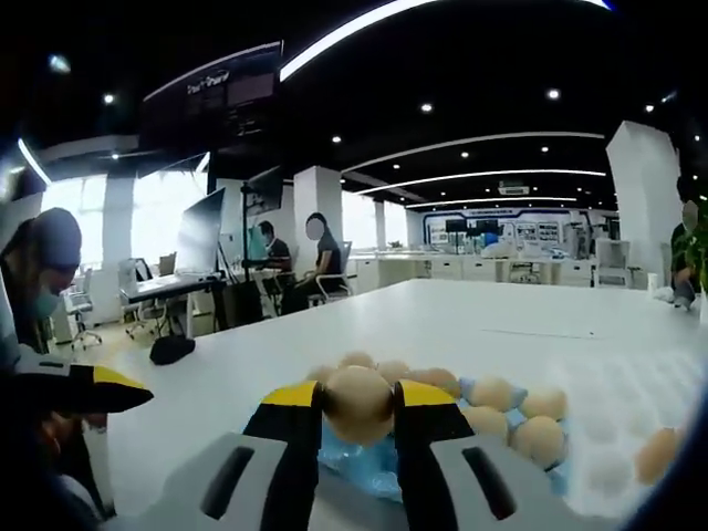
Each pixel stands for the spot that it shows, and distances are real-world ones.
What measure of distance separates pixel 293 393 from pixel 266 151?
4.610m

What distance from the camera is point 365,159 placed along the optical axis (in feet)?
14.646

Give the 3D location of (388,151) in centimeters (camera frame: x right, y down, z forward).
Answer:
(60.2, -240.1, 407.2)

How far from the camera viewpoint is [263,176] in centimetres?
161.8

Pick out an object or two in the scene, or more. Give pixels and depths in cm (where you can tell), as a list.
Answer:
- white tray (615, 470)
- tan egg (357, 396): 9.7 cm
- blue egg tray (365, 467): 11.5 cm

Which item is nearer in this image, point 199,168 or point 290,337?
point 290,337

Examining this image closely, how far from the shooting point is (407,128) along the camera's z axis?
10.601 feet

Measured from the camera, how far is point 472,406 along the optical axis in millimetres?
148

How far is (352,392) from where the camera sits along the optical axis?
98 millimetres

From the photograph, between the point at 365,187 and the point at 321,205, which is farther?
the point at 365,187

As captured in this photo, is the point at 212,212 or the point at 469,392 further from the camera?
the point at 212,212

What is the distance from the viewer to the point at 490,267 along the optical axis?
2.339 meters

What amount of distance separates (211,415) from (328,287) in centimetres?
211.1

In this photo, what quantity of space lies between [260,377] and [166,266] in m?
3.059

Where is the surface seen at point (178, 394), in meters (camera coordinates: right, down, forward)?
(-0.232, 0.156, 0.206)

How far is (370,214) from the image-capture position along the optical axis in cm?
581.3

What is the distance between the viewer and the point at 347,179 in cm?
561.9

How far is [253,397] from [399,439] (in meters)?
0.234
